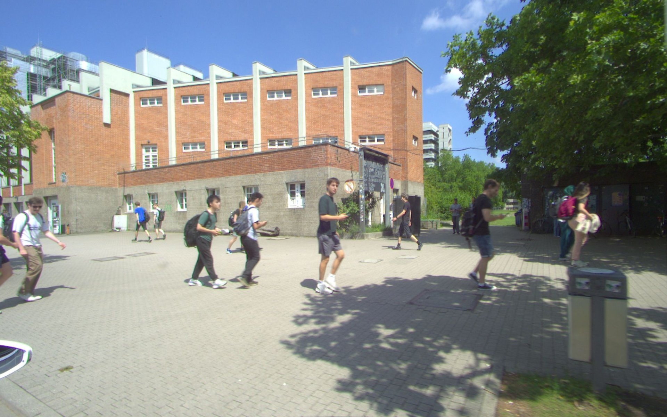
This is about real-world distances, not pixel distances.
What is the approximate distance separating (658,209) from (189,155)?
89.3 ft

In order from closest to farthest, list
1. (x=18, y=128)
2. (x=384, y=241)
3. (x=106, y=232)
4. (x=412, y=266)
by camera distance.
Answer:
(x=412, y=266)
(x=18, y=128)
(x=384, y=241)
(x=106, y=232)

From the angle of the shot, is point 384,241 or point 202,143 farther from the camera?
point 202,143

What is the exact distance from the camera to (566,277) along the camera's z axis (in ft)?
20.3

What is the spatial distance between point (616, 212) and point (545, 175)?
3.26m

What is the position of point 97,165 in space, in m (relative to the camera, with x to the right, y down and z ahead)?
(-16.33, -3.28, 23.54)

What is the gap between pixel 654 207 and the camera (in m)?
15.1

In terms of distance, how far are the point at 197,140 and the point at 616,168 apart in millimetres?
25137

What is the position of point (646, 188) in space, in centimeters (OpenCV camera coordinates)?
(1394, -113, 1522)

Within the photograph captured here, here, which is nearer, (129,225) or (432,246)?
(432,246)

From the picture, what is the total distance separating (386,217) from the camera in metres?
17.2

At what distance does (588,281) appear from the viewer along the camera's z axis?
5.80 meters

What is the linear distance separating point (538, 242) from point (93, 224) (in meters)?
26.3

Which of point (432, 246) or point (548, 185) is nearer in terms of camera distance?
point (432, 246)

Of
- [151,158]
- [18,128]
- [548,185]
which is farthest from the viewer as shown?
[151,158]

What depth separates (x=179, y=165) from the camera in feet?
68.9

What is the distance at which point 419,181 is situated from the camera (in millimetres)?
25087

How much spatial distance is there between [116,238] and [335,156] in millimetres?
11897

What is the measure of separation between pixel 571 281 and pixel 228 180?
54.2 ft

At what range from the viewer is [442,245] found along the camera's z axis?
38.9ft

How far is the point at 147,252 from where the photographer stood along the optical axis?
12.0 meters

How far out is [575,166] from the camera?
1367 centimetres

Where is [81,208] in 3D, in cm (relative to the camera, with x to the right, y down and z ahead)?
(-1681, -41, 2269)
